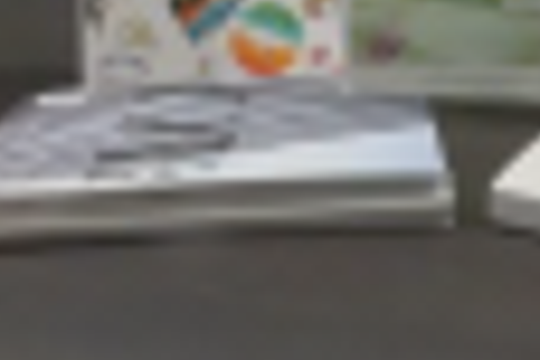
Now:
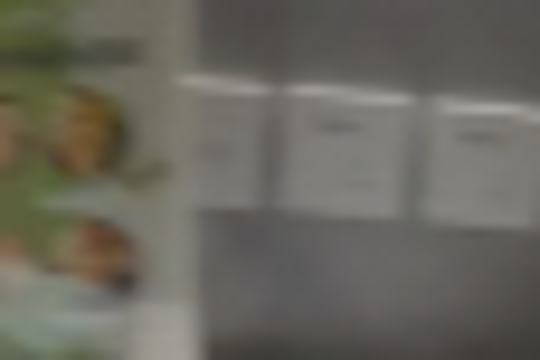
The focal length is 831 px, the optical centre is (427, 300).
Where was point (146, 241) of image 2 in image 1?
out of view
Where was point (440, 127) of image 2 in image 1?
out of view
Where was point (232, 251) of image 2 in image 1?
out of view
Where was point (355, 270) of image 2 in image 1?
out of view
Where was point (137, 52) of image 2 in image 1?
out of view
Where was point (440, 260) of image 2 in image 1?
out of view
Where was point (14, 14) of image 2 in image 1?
out of view
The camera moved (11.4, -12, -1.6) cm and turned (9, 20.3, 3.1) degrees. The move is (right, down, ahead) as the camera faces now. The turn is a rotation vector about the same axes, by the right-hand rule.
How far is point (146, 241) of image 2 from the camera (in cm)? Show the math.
Same point in image 1: out of view, so can't triangulate
Depth ≈ 51.6 cm
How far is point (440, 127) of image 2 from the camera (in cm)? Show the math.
Same point in image 1: out of view, so can't triangulate
Depth ≈ 58.7 cm
